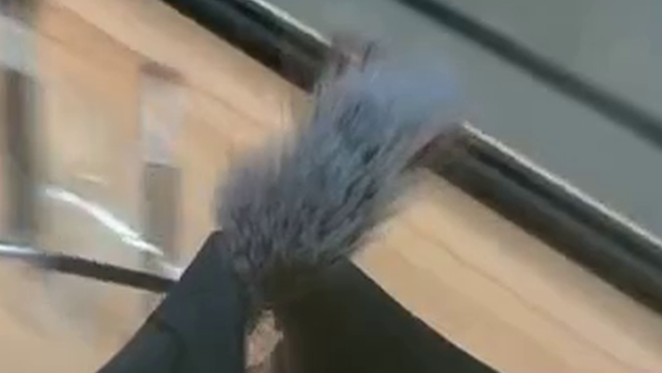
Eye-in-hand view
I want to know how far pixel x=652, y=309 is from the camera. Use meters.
I'd estimate 0.363 meters.

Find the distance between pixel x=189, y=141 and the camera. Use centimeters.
Roughly 34.4 centimeters from the viewpoint.

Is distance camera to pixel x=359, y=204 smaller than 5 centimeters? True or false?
False.

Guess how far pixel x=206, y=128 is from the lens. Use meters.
Estimated at 0.350 meters.

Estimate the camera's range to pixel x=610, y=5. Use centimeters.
Pixel x=610, y=5 sits about 183.9 centimeters away.

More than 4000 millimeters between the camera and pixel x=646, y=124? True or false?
False.

